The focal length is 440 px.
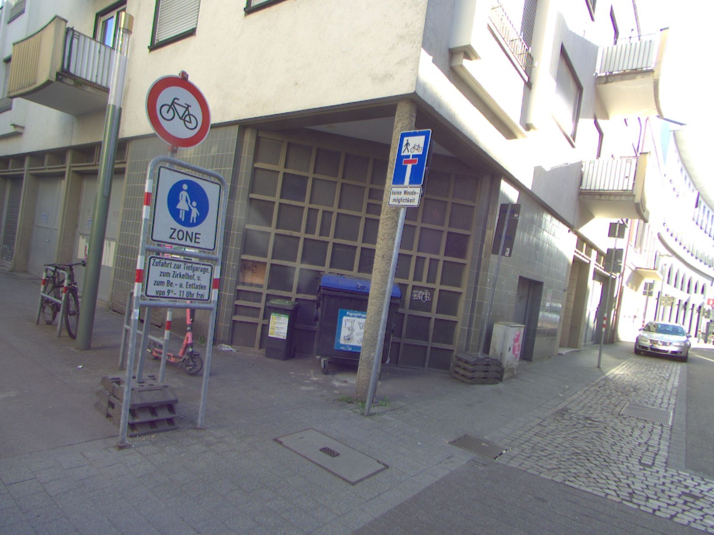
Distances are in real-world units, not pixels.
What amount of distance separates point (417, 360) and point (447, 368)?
58 cm

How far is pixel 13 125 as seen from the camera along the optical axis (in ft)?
45.6

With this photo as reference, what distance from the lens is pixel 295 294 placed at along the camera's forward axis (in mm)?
7532

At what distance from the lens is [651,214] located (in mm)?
13442

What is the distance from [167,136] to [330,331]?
3570 millimetres

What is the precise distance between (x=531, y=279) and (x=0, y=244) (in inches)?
731

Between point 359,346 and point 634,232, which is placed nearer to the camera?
point 359,346

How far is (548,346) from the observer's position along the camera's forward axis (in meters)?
11.8

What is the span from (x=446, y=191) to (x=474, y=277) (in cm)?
158

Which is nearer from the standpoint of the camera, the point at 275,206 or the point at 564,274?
the point at 275,206

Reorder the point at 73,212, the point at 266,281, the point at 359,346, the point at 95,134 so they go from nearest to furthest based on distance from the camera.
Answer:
1. the point at 359,346
2. the point at 266,281
3. the point at 95,134
4. the point at 73,212

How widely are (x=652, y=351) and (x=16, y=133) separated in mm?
24122

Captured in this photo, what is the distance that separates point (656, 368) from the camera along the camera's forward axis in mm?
13896

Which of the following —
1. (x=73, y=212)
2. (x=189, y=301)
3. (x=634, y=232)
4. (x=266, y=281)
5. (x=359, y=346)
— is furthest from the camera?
(x=634, y=232)

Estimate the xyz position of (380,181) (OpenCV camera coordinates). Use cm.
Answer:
(41, -147, 782)

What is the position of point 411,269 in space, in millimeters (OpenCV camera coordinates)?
(956, 36, 7809)

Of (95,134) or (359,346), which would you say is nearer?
(359,346)

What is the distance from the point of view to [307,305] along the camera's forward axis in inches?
299

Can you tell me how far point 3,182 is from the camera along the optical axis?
16.3 metres

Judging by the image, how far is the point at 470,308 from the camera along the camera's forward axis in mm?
7901

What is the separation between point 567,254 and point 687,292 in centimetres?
4925

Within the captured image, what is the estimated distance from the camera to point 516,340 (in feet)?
26.9

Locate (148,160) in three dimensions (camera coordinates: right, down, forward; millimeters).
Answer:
(-4320, -2124, 9111)
